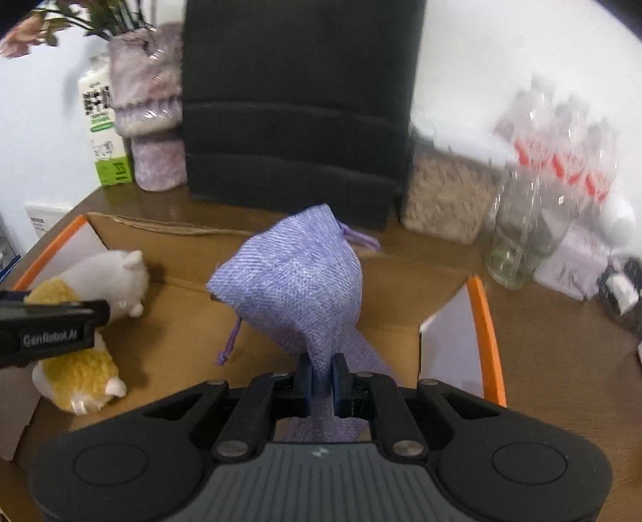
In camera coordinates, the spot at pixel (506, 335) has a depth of 23.5 cm.
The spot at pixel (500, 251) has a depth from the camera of 28.3 cm.
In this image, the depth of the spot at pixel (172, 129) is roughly 31.5 cm.
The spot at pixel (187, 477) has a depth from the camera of 4.4 cm.
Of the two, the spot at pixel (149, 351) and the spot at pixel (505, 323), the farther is the spot at pixel (505, 323).
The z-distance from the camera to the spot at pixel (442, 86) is 28.7 cm.
